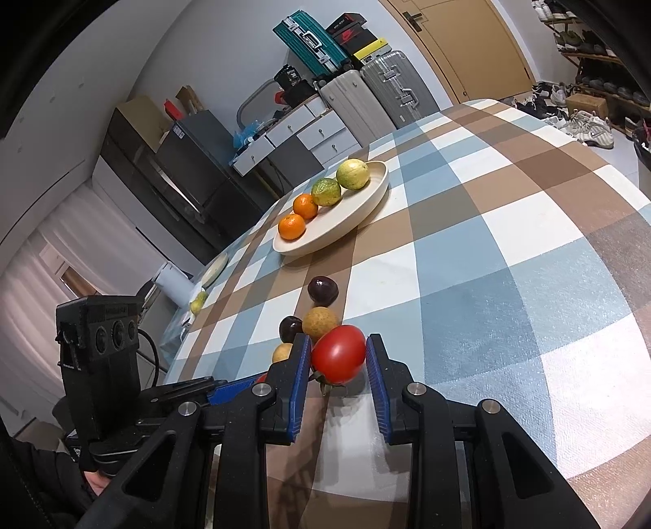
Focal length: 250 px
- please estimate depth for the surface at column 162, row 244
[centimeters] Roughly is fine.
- About 274 cm from the camera.
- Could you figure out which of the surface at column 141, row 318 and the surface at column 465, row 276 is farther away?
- The surface at column 141, row 318 is deeper.
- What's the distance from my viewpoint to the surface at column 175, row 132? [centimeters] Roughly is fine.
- Around 157 cm.
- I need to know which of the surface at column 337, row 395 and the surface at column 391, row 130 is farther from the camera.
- Probably the surface at column 391, row 130.
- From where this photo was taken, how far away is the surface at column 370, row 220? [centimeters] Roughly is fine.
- Maybe 28 cm.
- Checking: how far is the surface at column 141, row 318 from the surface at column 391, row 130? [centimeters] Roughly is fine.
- They're about 200 cm apart.
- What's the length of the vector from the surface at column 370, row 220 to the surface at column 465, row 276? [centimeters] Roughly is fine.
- 15 cm
